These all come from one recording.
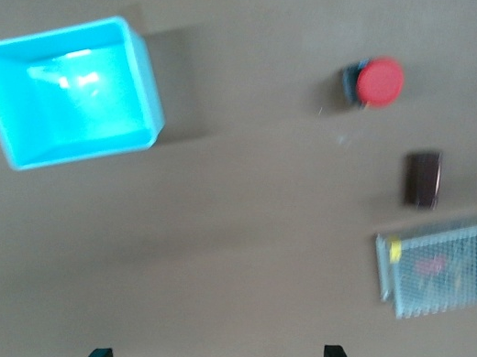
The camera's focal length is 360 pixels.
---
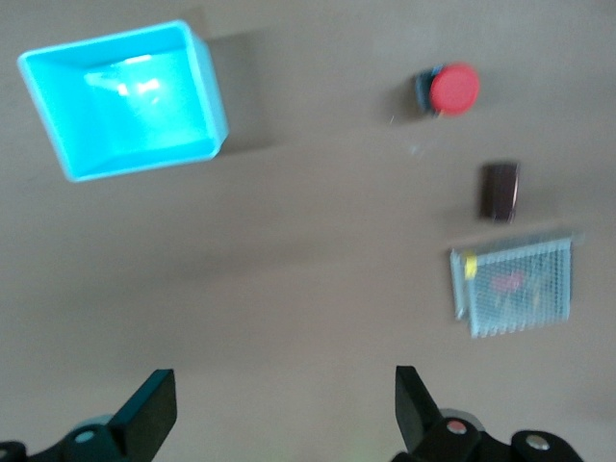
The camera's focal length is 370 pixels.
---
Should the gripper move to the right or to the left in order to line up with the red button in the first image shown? right
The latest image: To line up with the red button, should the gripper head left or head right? right
